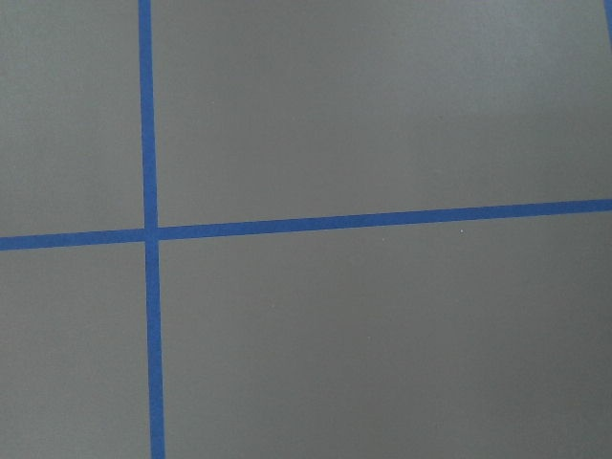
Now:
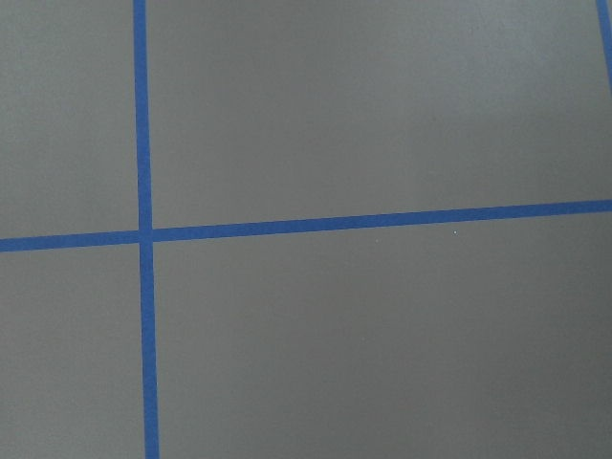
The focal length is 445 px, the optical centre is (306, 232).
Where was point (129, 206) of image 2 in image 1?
[135, 204]
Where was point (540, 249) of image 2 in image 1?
[547, 248]
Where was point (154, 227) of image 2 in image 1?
[160, 225]
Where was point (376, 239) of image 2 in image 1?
[382, 238]
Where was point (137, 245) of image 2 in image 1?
[142, 243]
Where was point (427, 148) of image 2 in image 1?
[434, 147]
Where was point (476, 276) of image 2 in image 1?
[482, 275]
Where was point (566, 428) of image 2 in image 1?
[572, 428]
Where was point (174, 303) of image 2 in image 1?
[180, 302]
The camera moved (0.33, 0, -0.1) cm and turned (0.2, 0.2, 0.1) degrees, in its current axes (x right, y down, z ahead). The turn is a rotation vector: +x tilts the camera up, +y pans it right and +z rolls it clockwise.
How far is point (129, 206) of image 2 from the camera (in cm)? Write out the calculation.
Same point in image 1: (135, 204)
Lens distortion: small
With the camera's turn undone = (135, 204) rotated by (-0.2, -0.2, -0.1) degrees = (133, 206)
Parallax in x = 133 - 129 = 4 px, too small to triangulate
Estimated depth ≈ 34.4 cm
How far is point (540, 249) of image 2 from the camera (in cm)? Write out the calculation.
Same point in image 1: (547, 248)
Lens distortion: small
With the camera's turn undone = (547, 248) rotated by (-0.2, -0.2, -0.1) degrees = (545, 249)
Parallax in x = 545 - 540 = 5 px, too small to triangulate
Estimated depth ≈ 36.1 cm
